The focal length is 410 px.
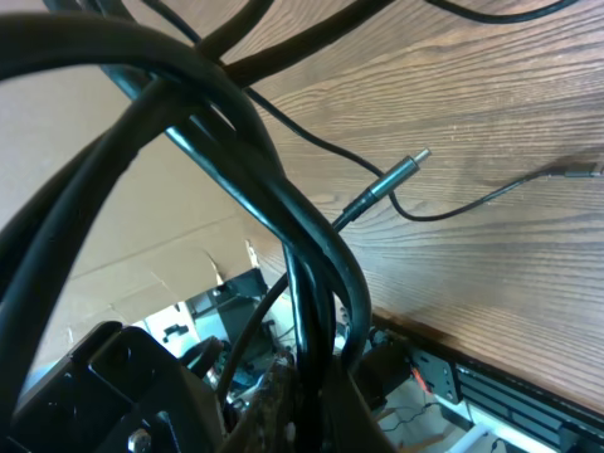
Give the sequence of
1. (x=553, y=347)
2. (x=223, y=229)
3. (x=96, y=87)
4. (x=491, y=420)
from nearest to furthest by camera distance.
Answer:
(x=553, y=347) → (x=491, y=420) → (x=96, y=87) → (x=223, y=229)

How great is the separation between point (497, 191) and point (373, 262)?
10.10 inches

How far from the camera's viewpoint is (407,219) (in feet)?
1.630

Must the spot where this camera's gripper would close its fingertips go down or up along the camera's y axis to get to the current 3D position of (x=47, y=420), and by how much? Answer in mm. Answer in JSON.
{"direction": "down", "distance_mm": 30}

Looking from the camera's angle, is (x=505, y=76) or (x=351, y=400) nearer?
(x=351, y=400)

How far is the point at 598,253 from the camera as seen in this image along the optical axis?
12.39 inches

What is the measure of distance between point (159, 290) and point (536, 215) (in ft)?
2.778

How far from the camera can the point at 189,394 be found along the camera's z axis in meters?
0.133

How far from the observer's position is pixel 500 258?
0.400 m

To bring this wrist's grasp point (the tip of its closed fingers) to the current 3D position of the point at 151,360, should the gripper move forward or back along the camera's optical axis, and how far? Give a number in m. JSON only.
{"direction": "forward", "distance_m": 0.051}

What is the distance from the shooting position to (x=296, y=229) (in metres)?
0.084

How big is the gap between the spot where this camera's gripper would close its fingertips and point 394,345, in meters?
0.504

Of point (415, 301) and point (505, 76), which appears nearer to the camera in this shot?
point (505, 76)

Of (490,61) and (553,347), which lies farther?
(553,347)

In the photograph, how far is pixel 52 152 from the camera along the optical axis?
841 millimetres

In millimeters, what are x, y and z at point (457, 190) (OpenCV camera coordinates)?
(160, -37, 414)

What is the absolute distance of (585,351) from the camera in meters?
0.357

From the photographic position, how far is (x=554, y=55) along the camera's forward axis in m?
0.287

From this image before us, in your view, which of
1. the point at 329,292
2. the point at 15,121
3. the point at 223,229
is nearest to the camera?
the point at 329,292

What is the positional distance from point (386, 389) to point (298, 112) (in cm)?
41.0

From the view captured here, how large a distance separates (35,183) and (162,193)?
246mm

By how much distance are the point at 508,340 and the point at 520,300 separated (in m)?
0.060

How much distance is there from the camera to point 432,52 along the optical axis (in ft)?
1.228

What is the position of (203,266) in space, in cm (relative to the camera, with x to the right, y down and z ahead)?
(-24.5, 9.8, 103.1)

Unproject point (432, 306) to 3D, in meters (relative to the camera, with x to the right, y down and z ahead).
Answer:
(0.169, 0.103, 0.523)

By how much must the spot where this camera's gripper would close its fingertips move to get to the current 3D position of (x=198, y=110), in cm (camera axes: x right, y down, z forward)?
(-2.3, -5.6, -1.8)

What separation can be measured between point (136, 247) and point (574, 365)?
856mm
